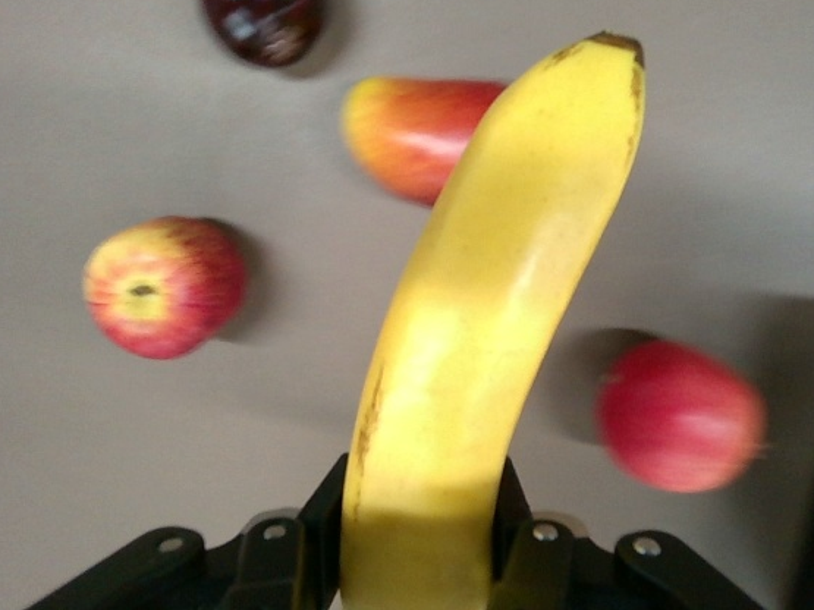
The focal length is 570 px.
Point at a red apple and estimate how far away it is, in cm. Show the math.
Pixel: (681, 423)
Edge pixels: (648, 482), (710, 358)
Size in the image = √((710 − 648)² + (482 − 358)²) = 139 px
Real size ≈ 7.1 cm
Depth = focal length × real size / size in the image = 570 × 7.1 / 139 = 29.1 cm
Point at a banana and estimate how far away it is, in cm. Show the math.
Pixel: (528, 201)
Edge pixels: (391, 303), (544, 354)
Size in the image = √((544 − 391)² + (354 − 303)²) = 161 px
Real size ≈ 3.4 cm
Depth = focal length × real size / size in the image = 570 × 3.4 / 161 = 12.0 cm
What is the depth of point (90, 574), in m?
0.099
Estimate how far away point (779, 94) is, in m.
0.301
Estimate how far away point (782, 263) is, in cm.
32.2
